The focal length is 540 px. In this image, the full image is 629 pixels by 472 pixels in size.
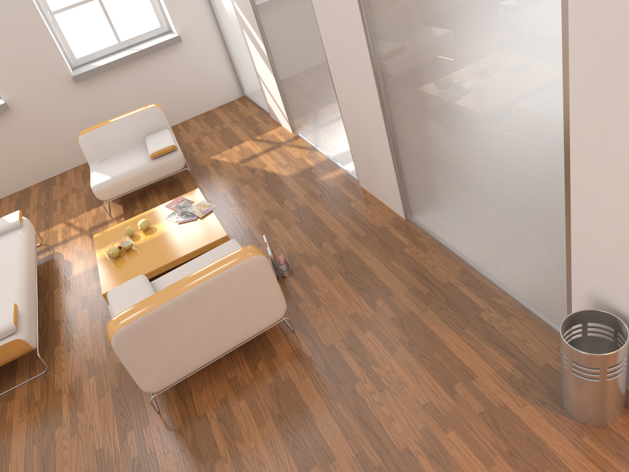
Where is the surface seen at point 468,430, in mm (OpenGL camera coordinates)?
(697, -881, -2469)

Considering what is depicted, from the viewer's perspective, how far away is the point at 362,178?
14.4ft

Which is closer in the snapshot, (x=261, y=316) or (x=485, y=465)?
(x=485, y=465)

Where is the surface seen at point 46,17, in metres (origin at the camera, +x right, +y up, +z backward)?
(-3.08, 2.51, -6.27)

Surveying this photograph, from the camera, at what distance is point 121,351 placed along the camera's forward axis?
9.01 ft

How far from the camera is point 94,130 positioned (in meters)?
5.55

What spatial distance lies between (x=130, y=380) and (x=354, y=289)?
149 centimetres

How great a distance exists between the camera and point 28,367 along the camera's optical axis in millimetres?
3733

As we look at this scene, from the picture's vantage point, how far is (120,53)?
6.58 meters

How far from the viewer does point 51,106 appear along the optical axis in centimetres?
637

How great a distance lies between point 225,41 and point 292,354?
16.0 ft

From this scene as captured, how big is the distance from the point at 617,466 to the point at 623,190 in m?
1.11

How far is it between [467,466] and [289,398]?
0.97 metres

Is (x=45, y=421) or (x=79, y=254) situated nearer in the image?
(x=45, y=421)

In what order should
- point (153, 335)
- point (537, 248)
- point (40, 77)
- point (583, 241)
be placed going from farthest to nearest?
point (40, 77)
point (153, 335)
point (537, 248)
point (583, 241)

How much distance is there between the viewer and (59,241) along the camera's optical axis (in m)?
5.18

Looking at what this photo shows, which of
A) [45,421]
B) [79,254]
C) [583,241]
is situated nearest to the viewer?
[583,241]

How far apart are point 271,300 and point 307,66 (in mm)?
2220

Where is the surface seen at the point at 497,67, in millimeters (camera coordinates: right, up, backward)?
(763, 701, -2266)

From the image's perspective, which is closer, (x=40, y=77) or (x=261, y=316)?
(x=261, y=316)

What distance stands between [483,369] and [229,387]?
1.39m

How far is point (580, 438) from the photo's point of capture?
230 cm

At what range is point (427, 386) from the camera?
8.92 ft
